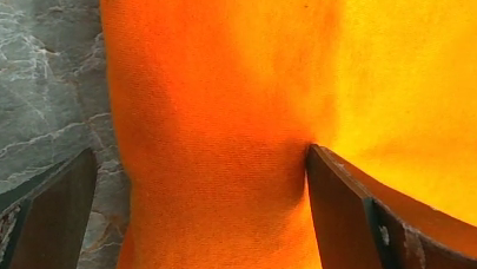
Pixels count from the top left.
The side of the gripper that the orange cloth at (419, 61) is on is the right.
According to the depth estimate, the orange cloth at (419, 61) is 174 mm from the camera.
